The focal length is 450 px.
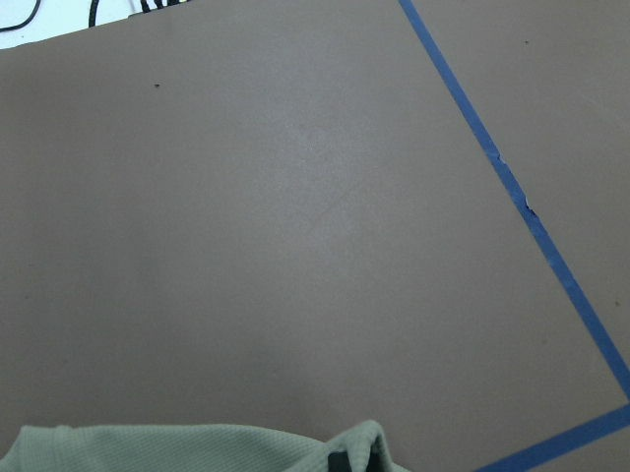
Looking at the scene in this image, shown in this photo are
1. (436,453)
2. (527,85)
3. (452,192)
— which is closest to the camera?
(436,453)

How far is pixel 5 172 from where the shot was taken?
320 millimetres

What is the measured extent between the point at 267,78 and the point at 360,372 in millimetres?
229

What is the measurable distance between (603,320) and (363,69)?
24.2 cm

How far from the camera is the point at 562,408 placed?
25.8 cm

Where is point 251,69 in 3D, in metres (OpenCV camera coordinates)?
(-0.051, -0.129, 0.356)

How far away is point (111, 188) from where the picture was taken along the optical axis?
0.31 metres

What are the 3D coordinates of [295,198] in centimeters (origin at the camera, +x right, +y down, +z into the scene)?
(-1.4, -2.5, 31.1)

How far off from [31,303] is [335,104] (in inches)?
9.63

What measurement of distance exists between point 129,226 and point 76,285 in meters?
0.05

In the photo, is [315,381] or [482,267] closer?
[315,381]

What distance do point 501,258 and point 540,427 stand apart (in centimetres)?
10.1

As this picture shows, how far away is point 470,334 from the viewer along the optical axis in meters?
0.28

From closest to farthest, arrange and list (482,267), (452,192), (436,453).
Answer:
(436,453), (482,267), (452,192)

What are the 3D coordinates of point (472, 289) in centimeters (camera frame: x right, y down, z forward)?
(9.9, 3.5, 28.6)

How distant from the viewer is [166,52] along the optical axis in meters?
0.36

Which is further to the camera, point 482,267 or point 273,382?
point 482,267

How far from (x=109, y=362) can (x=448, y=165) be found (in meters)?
0.25

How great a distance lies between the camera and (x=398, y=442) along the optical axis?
252 millimetres

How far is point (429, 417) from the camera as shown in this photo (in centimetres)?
25.7

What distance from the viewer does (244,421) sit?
0.26 metres

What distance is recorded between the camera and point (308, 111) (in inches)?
13.38

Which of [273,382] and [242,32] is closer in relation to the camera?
[273,382]
